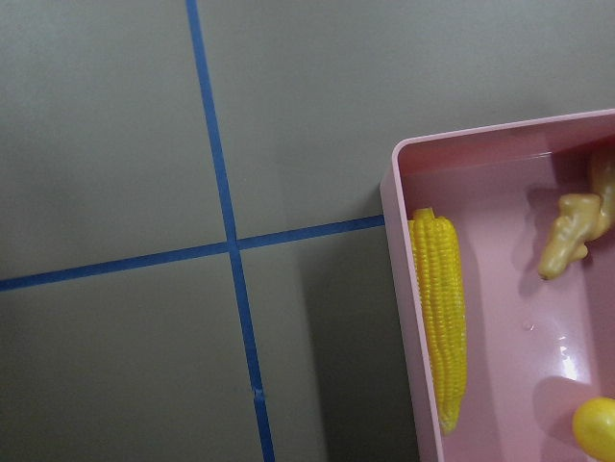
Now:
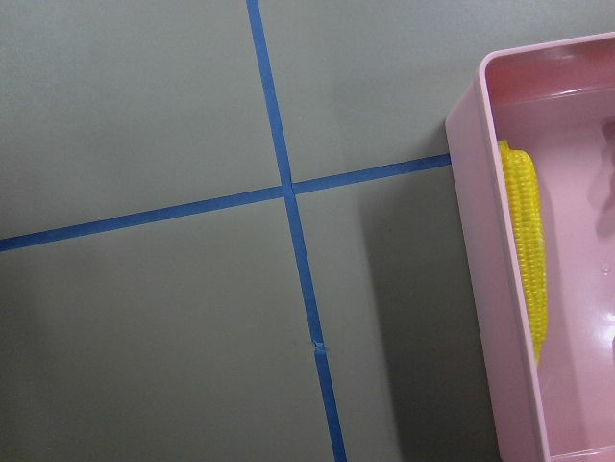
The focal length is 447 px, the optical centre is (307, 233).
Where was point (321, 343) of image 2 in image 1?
[260, 390]
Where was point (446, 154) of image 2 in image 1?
[381, 215]
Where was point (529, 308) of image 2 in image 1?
[448, 366]
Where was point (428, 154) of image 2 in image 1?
[364, 215]
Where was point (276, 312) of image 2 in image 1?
[219, 361]
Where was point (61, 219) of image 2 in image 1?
[19, 269]
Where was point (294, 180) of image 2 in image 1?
[239, 237]
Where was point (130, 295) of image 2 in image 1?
[81, 343]
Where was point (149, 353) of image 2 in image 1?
[98, 398]
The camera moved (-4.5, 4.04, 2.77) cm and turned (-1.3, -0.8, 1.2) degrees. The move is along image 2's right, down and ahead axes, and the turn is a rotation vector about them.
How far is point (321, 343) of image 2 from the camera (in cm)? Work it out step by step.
Same point in image 1: (260, 390)
Lens distortion: small
Corrected for the turn = (260, 390) rotated by (1.3, 0.8, -1.2) degrees = (270, 379)
Shift in x = 270 - 321 = -51 px
Pixels from centre = 270 - 307 = -37 px
Depth = (focal length * move right - pixels from centre * move ahead) / shift = (447 * (-4.5) - (-37) * 2.77) / (-51) = (-2011.5 - (-102.49)) / (-51) = -1909.01 / (-51) = 37.4 cm
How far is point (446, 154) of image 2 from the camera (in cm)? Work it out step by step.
Same point in image 1: (381, 215)
Lens distortion: small
Corrected for the turn = (381, 215) rotated by (1.3, 0.8, -1.2) degrees = (387, 203)
Shift in x = 387 - 446 = -59 px
Pixels from centre = 387 - 307 = 80 px
Depth = (focal length * move right - pixels from centre * move ahead) / shift = (447 * (-4.5) - 80 * 2.77) / (-59) = (-2011.5 - 221.6) / (-59) = -2233.1 / (-59) = 37.8 cm
